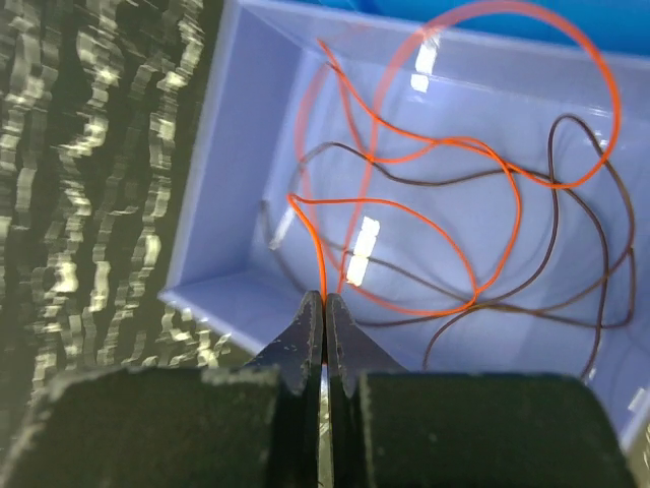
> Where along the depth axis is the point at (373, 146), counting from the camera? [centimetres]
Approx. 24 cm
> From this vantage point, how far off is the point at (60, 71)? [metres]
Approx. 0.38 m
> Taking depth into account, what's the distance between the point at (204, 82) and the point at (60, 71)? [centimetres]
Approx. 18 cm
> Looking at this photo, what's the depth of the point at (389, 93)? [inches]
Approx. 9 in
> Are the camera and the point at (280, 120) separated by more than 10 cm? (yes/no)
Yes
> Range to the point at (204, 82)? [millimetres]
Approx. 303 mm
